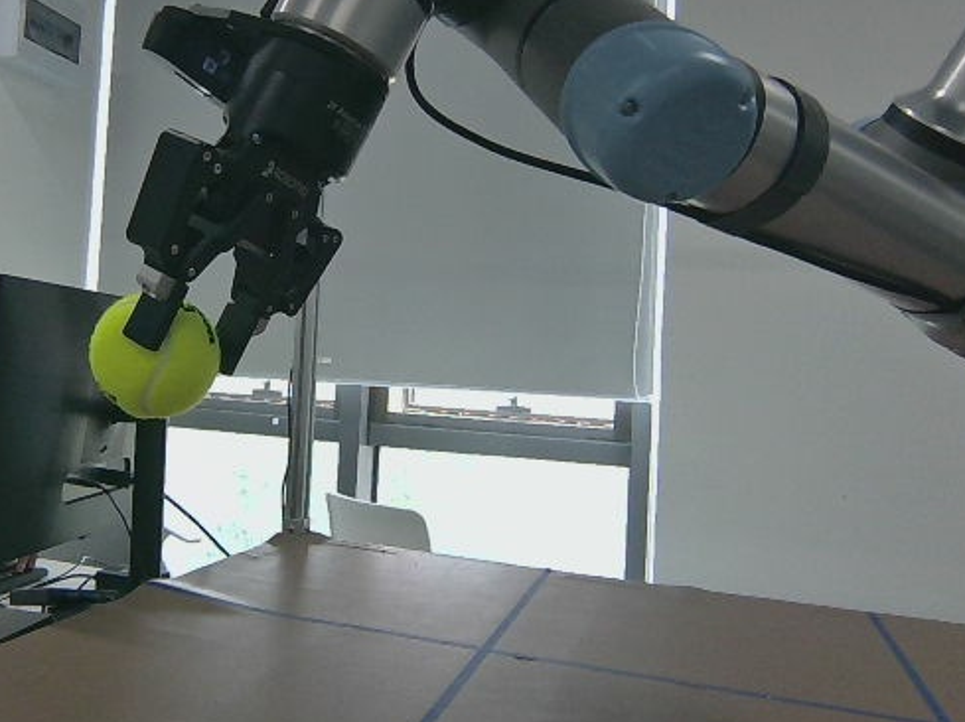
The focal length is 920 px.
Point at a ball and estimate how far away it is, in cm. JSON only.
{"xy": [150, 383], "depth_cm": 47.9}
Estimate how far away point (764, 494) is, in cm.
223.6
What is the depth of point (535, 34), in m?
0.47
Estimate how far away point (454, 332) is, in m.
2.58
